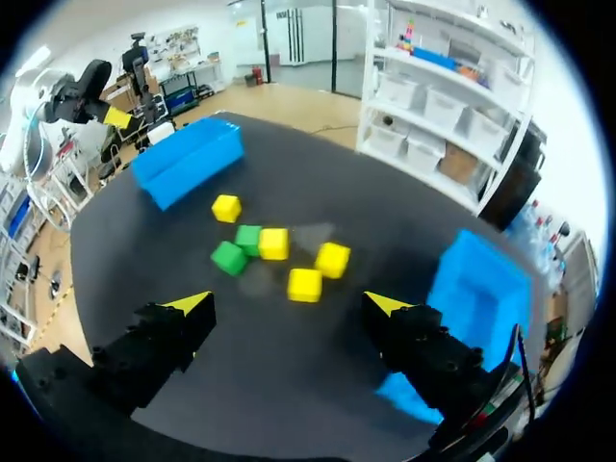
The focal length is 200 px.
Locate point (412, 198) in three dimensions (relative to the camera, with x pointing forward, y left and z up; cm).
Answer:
(33.0, -21.5, 4.8)

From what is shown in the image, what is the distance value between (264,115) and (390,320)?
2.581 metres

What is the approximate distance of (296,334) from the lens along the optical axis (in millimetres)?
208

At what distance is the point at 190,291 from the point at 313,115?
2.336 meters

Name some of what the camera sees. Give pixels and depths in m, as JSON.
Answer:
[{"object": "table", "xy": [172, 222], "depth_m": 0.319}]

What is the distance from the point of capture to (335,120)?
2029mm

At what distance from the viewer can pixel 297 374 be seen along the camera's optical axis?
17.8cm

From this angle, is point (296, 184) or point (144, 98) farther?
point (144, 98)

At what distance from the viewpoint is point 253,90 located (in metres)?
3.001

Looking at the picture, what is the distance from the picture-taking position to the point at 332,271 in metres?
0.241

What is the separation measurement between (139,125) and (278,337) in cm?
347.1

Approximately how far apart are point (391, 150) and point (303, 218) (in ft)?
4.432

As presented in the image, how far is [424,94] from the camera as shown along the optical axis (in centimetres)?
98.0

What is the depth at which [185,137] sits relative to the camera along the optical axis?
0.426m

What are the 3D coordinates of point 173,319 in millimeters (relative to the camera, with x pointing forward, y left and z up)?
(63, 48, -37)

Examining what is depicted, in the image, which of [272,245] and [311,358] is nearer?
[311,358]

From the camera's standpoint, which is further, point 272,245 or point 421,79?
point 421,79

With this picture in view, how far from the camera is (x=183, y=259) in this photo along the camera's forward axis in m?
0.274
